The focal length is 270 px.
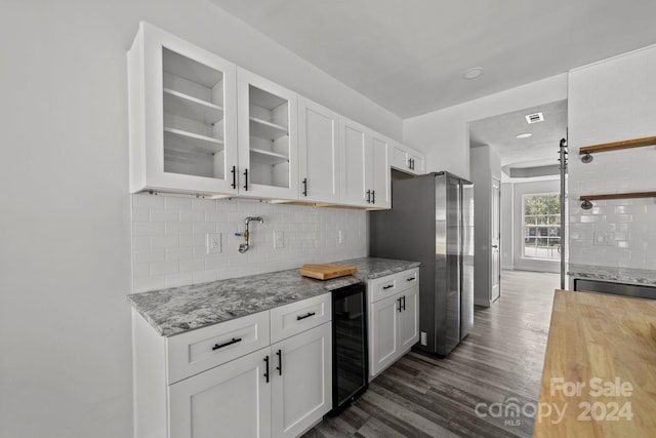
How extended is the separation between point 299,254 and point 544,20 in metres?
2.59

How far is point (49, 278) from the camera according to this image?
130 centimetres

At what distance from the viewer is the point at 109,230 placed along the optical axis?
4.75 ft

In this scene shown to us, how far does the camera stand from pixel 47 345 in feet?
4.20

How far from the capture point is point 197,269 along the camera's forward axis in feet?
5.77

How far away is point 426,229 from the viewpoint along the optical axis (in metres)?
2.71

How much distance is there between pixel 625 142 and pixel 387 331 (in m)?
2.60

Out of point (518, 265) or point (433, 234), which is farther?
point (518, 265)

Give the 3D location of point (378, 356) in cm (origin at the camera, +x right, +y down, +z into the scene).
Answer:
(41, 111, 221)

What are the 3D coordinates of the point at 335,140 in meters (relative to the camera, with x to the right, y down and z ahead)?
(0.07, -0.67, 2.32)

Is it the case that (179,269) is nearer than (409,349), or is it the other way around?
(179,269)

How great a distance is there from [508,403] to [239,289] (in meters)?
2.12

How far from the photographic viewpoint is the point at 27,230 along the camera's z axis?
1.25 m

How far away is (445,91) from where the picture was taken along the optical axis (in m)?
3.11

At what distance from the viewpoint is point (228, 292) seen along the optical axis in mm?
1575

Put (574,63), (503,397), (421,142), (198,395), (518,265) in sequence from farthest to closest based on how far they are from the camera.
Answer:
(518,265) > (421,142) > (574,63) > (503,397) > (198,395)

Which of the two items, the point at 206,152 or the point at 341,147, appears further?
the point at 341,147

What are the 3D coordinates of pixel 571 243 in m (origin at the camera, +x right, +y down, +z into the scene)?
(2.44, 0.25, 2.74)

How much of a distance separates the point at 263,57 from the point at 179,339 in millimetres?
2101

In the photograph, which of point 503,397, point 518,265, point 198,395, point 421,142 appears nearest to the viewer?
point 198,395

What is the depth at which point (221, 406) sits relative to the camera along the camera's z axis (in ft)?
4.08

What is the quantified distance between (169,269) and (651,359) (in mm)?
2058

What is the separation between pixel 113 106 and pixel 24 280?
944 millimetres
